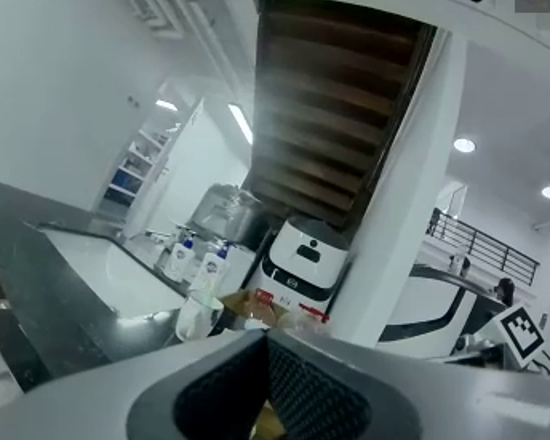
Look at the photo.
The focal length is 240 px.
(1) Which is more close to camera, point column 59, row 250 or point column 413, row 168? Use a full sentence.
Solution: Between point column 59, row 250 and point column 413, row 168, the one that comes first in depth is point column 59, row 250.
(2) i need the depth for the cup located at column 191, row 319
(in m) Use a full sentence.
Solution: In this image, the depth of the cup located at column 191, row 319 is roughly 0.43 metres.
(3) depth check: point column 467, row 120 beyond point column 131, row 96?
Solution: Yes
(4) What's the depth of point column 111, row 95 in this frame (m)? Use a full sentence.
Solution: From where the picture was taken, point column 111, row 95 is about 2.04 metres away.
(5) Does point column 274, row 72 fall at a range of less than 4.4 metres from the camera?
Solution: Yes
(6) What's the as-the-crow-flies distance from the cup located at column 191, row 319 to point column 394, row 160 (m)? Use a full sentence.
Solution: The direct distance between the cup located at column 191, row 319 and point column 394, row 160 works out to 2.20 metres.
